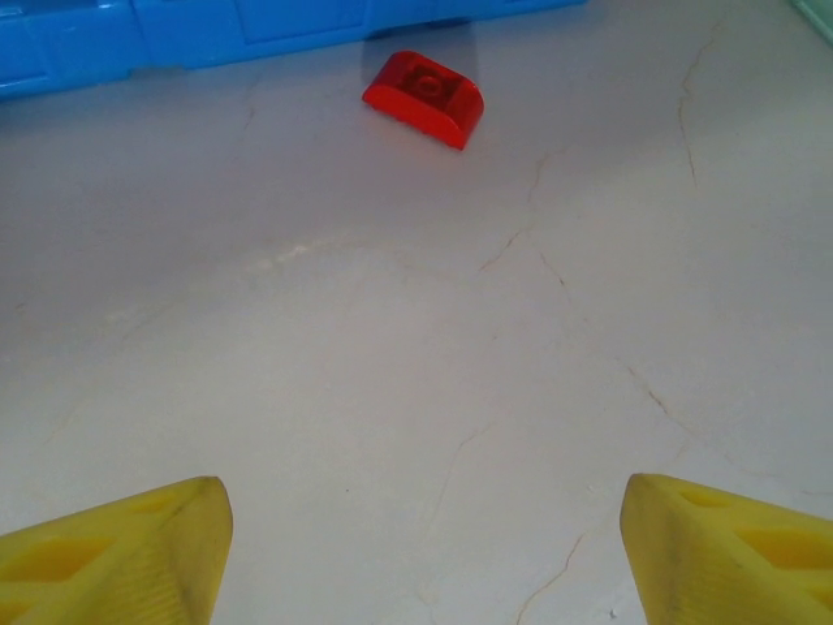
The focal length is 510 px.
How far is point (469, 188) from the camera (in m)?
0.282
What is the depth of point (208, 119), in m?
0.268
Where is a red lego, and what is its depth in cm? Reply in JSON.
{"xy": [414, 90], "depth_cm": 27.3}
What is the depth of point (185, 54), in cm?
24.7
